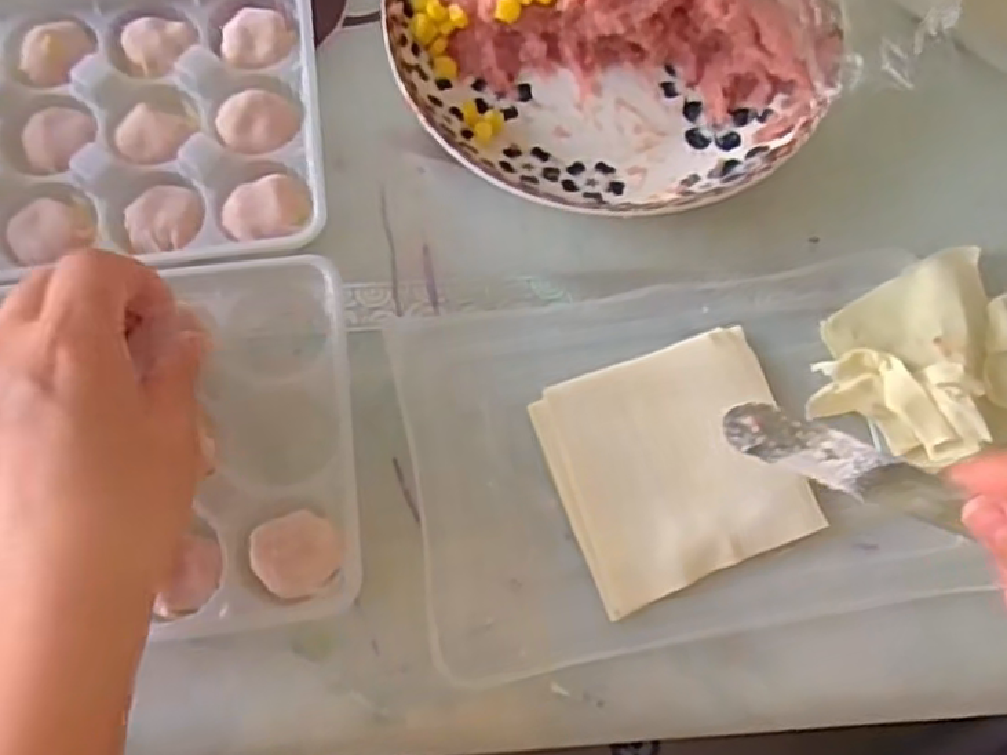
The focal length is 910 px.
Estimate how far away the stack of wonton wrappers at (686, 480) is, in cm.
35.6
